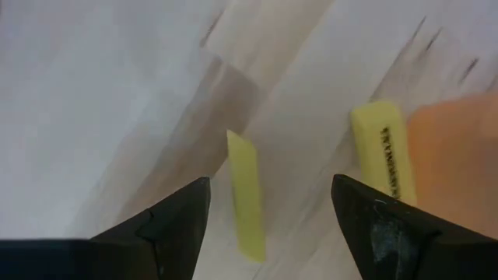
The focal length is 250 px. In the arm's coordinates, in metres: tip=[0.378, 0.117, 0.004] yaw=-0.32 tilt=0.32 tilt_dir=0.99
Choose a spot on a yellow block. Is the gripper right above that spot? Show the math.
Yellow block: pixel (379, 129)
Going straight down, the gripper lands at: (267, 178)
Offset right in the image ~ 0.053 m
Offset up in the image ~ 0.025 m
Image right, in the arm's axes = (cos(yaw), sin(yaw)) = (cos(-0.32), sin(-0.32)) = (0.949, -0.315)
Image up, in the arm's axes = (-sin(yaw), cos(yaw)) = (0.315, 0.949)
Move = offset right * image right + offset up * image up = 0.053 * (0.949, -0.315) + 0.025 * (0.315, 0.949) = (0.058, 0.007) m
New position = tip + move = (0.378, 0.117) + (0.058, 0.007) = (0.436, 0.124) m
Length of the move = sqrt(0.058**2 + 0.007**2) = 0.058 m
Lined up (within 0.02 m)? 0.058 >= 0.02, so no
